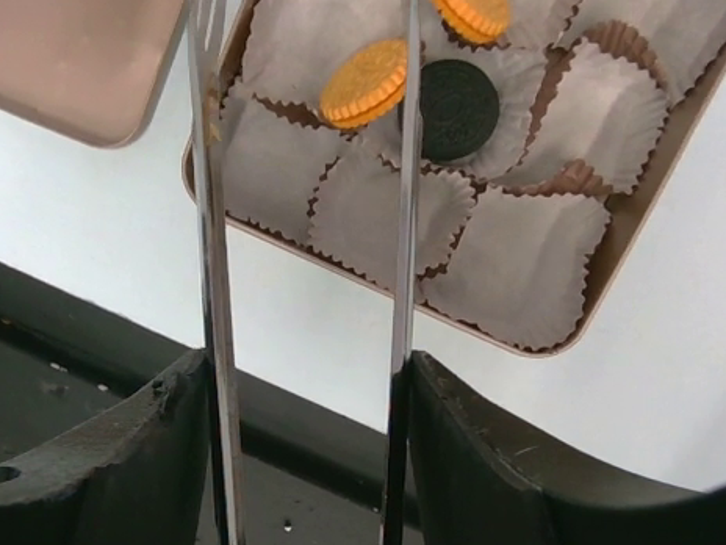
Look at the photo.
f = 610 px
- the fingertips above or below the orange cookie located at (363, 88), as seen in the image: below
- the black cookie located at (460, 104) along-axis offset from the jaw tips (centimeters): 16.3
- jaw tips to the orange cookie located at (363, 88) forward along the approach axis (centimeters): 15.2
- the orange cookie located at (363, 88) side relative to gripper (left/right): right
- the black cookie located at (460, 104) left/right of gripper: right
